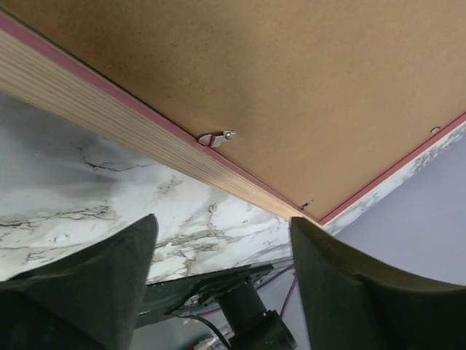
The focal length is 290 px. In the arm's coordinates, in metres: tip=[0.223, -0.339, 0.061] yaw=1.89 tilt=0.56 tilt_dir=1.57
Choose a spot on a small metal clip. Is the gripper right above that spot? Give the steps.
Small metal clip: pixel (211, 140)
Where the gripper would land: (195, 169)
Gap right in the picture: about 0.013 m
Gap up in the picture: about 0.017 m
Picture right, in the arm's axes = (cos(yaw), sin(yaw)) = (cos(1.89), sin(1.89)) = (-0.314, 0.949)
Picture up, in the arm's axes = (-sin(yaw), cos(yaw)) = (-0.949, -0.314)
Move = gap right * picture right + gap up * picture up = 0.013 * (-0.314, 0.949) + 0.017 * (-0.949, -0.314) = (-0.020, 0.007) m
Target = tip + move = (0.223, -0.339) + (-0.020, 0.007) = (0.203, -0.332) m
Distance to move = sqrt((-0.020)^2 + 0.007^2) = 0.021 m
Lined up (within 0.02 m)? 0.021 >= 0.02, so no
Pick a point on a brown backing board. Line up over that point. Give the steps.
Brown backing board: pixel (332, 87)
Where the gripper would land: (195, 169)
Gap right in the picture: about 0.094 m
Gap up in the picture: about 0.019 m
Picture right, in the arm's axes = (cos(yaw), sin(yaw)) = (cos(1.89), sin(1.89)) = (-0.314, 0.949)
Picture up, in the arm's axes = (-sin(yaw), cos(yaw)) = (-0.949, -0.314)
Move = gap right * picture right + gap up * picture up = 0.094 * (-0.314, 0.949) + 0.019 * (-0.949, -0.314) = (-0.048, 0.083) m
Target = tip + move = (0.223, -0.339) + (-0.048, 0.083) = (0.175, -0.256) m
Distance to move = sqrt((-0.048)^2 + 0.083^2) = 0.096 m
Lined up before the move (within 0.02 m)? 0.096 >= 0.02, so no
